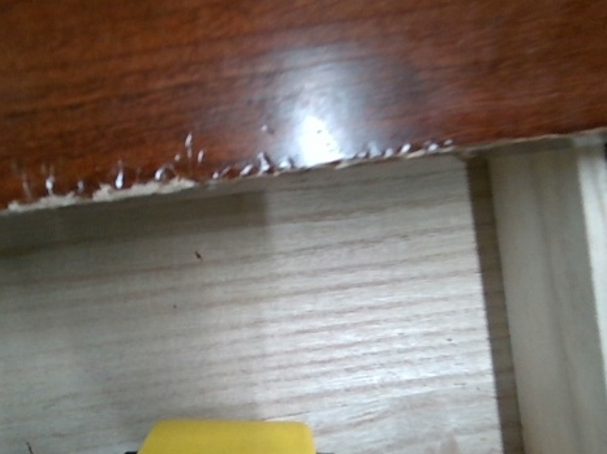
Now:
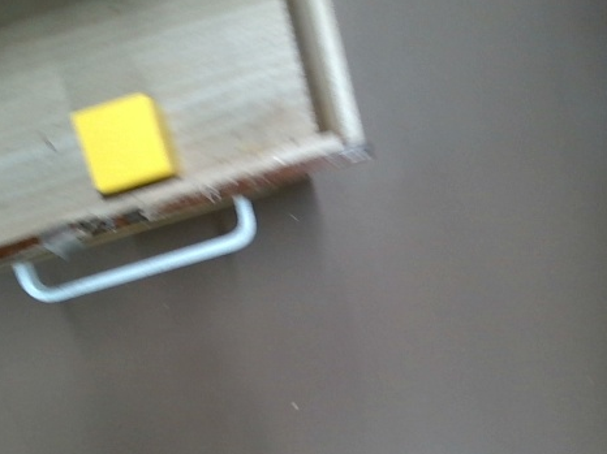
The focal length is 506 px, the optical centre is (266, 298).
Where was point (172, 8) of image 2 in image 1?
[300, 266]
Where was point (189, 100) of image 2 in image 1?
[304, 419]
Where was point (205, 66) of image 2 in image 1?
[339, 367]
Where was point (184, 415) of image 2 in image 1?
out of view
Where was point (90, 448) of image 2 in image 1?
out of view
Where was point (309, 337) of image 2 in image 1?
out of view
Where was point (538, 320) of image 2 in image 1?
out of view
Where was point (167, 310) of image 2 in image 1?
out of view
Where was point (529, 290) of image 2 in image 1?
out of view
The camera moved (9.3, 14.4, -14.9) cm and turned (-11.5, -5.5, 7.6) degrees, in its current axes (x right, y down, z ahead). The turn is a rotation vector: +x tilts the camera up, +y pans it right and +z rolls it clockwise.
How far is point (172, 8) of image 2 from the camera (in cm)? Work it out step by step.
Match in image 1: (300, 266)
Lens distortion: small
With the camera's turn undone = (300, 266) rotated by (11.5, 5.5, -7.6) degrees = (340, 153)
Parallax in x = 340 - 172 = 168 px
Pixels from centre = 340 - 266 = 74 px
Depth = (focal length · move right - pixels from centre · move ahead) / parallax = (506 · 9.3 - 74 · (-14.9)) / 168 = (4705.8 - (-1102.6)) / 168 = 5808.4 / 168 = 34.6 cm
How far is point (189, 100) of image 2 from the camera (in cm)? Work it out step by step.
Match in image 1: (304, 419)
Lens distortion: small
With the camera's turn undone = (304, 419) rotated by (11.5, 5.5, -7.6) degrees = (361, 307)
Parallax in y = 307 - 100 = 207 px
Pixels from centre = 307 - 298 = 9 px
Depth = (focal length · move down - pixels from centre · move ahead) / parallax = (506 · 14.4 - 9 · (-14.9)) / 207 = (7286.4 - (-134.1)) / 207 = 7420.5 / 207 = 35.8 cm
